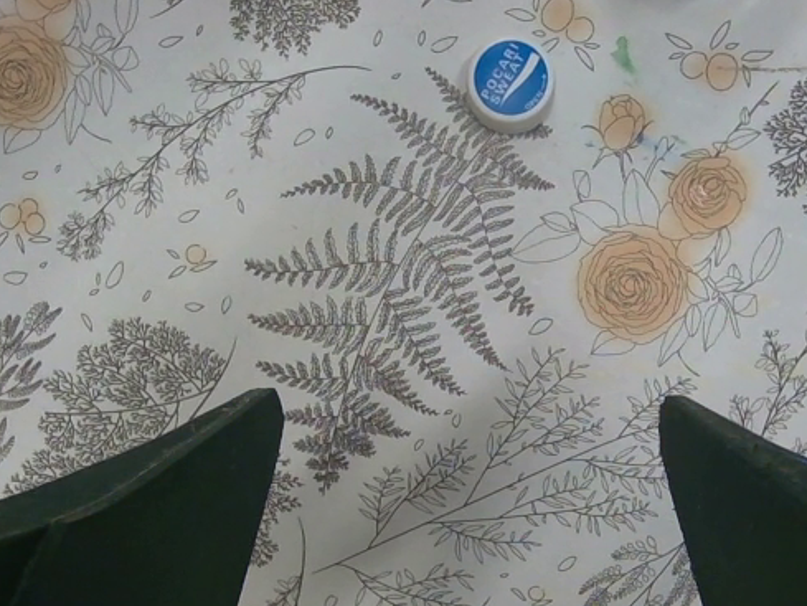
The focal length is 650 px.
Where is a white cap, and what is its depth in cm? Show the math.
Location: (510, 71)
Edges: (509, 38), (509, 132)
Span in pixels = 132 - 38 = 94 px
Physical span ≈ 3.0 cm
Depth = focal length * physical span / span in pixels = 650 * 3.0 / 94 = 20.7 cm
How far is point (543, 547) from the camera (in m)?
0.241
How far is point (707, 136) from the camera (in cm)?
22.6
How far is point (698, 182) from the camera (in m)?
0.228
